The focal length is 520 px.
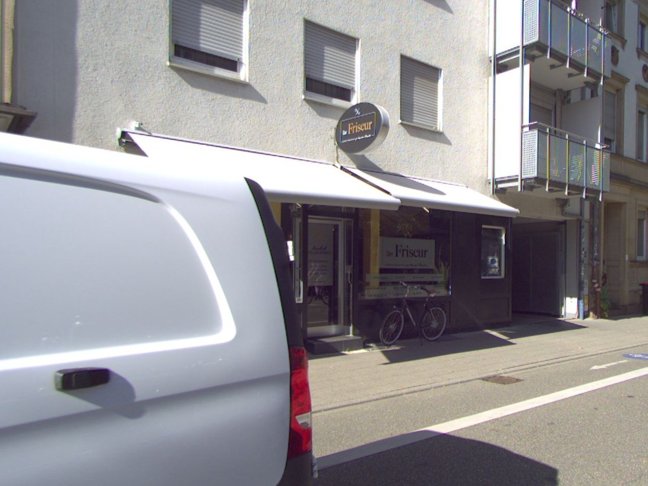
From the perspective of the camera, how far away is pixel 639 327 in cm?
1235

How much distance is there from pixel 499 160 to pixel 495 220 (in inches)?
53.0

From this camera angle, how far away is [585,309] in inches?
551

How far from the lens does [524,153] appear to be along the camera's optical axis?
11006 mm

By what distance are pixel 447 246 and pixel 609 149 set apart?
7.50 m

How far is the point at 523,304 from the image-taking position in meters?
15.6

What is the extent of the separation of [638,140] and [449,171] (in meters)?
9.41

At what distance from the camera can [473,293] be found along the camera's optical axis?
11.5 m

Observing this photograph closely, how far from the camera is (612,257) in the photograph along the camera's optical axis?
16.0m

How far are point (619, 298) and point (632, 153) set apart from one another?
451cm

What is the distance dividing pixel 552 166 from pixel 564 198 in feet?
8.82

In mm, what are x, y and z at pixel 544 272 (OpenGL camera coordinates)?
(6639, -846, -14951)

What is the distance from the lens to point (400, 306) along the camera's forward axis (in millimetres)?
9568

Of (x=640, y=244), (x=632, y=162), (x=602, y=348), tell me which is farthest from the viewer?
(x=640, y=244)

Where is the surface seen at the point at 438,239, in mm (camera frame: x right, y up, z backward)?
(2765, 85, -12149)

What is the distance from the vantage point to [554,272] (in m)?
14.6

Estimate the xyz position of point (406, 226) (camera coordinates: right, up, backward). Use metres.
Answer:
(2.09, 0.39, -12.71)

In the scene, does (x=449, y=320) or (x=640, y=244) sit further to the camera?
(x=640, y=244)

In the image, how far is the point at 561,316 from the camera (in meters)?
14.1

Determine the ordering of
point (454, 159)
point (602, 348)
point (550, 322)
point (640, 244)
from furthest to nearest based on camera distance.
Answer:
1. point (640, 244)
2. point (550, 322)
3. point (454, 159)
4. point (602, 348)

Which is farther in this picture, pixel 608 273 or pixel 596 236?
pixel 608 273

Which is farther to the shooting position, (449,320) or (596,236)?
(596,236)

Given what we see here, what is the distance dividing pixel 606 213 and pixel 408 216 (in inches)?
328
